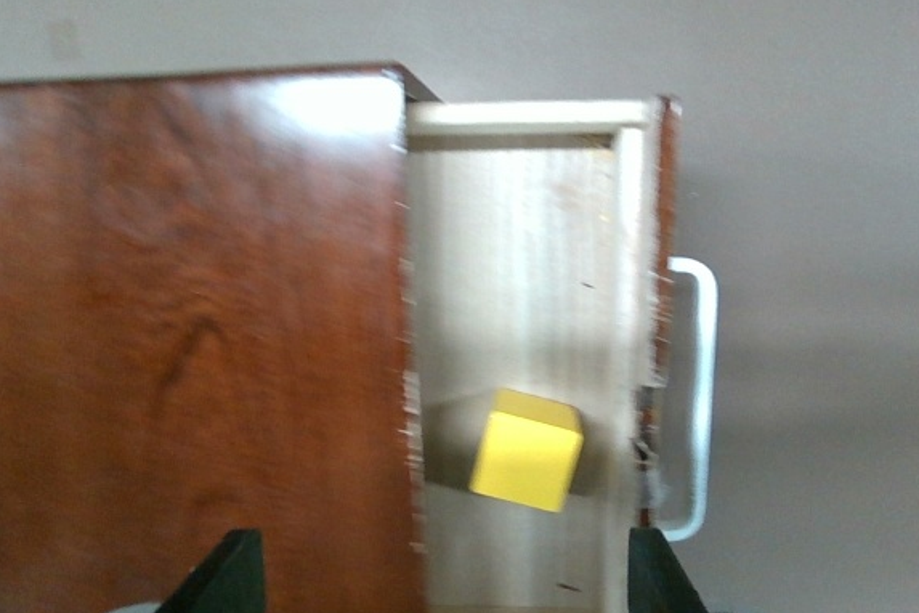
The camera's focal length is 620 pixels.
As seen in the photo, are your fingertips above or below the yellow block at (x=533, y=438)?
Below.
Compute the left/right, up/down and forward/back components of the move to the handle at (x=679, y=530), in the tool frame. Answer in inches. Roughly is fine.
Right 5 in, down 3 in and forward 8 in.
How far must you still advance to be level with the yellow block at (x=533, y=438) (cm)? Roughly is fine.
About 17 cm.
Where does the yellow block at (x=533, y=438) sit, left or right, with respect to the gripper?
Right.
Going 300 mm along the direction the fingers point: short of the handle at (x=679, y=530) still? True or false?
False.
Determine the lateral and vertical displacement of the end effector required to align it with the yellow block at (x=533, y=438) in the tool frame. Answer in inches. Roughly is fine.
Right 1 in and down 1 in.
